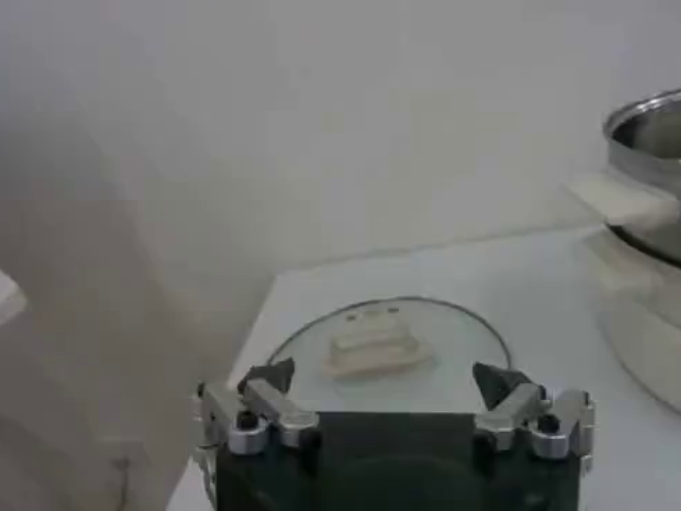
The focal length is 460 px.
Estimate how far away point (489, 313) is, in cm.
55.8
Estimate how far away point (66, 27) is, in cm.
64.8
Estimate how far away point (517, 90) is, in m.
0.614
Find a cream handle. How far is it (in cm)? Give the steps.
Location: (630, 203)
Edge pixels: (575, 181), (671, 221)
Apparent span = sqrt((671 - 575)^2 + (221 - 181)^2) = 104 px
True span: about 7.6 cm
Depth = focal length * true span / apparent span = 460 * 7.6 / 104 = 33.6 cm
